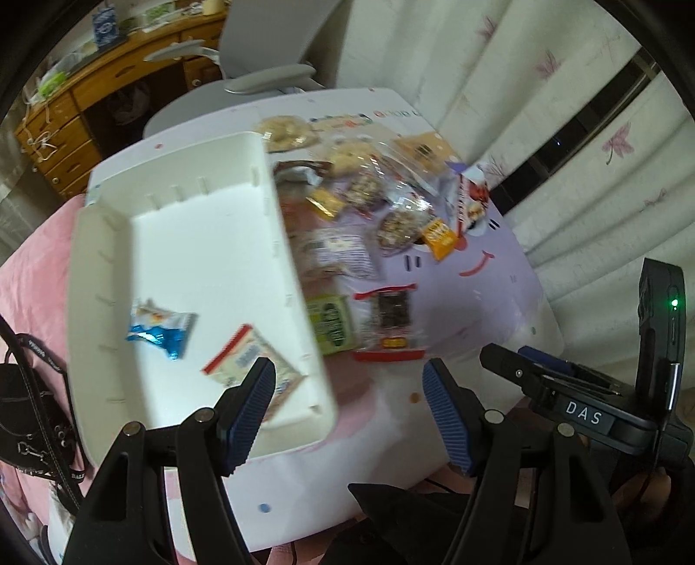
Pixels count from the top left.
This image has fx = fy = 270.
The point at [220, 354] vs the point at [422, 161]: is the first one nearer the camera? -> yep
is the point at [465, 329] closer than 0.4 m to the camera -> yep
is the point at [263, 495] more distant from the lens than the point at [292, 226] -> nope
